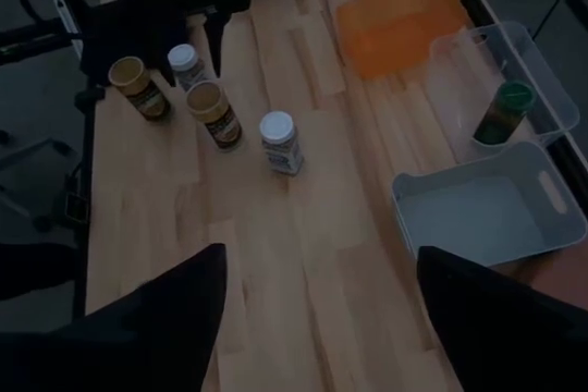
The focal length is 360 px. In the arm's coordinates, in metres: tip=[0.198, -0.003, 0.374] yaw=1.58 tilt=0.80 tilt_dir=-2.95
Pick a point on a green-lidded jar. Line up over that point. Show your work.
Green-lidded jar: pixel (513, 102)
Where the gripper would land: (358, 334)
Gap right in the picture ~ 0.210 m
Gap up in the picture ~ 0.261 m
Picture right, in the arm's axes = (cos(yaw), sin(yaw)) = (cos(1.58), sin(1.58)) = (-0.009, 1.000)
Picture up, in the arm's axes = (-sin(yaw), cos(yaw)) = (-1.000, -0.009)
Move = gap right * picture right + gap up * picture up = 0.210 * (-0.009, 1.000) + 0.261 * (-1.000, -0.009) = (-0.263, 0.208) m
Goal = tip + move = (0.198, -0.003) + (-0.263, 0.208) = (-0.065, 0.205) m
Length of the move = sqrt((-0.263)**2 + 0.208**2) = 0.335 m
Lined up before the move (within 0.02 m)? 0.335 >= 0.02, so no
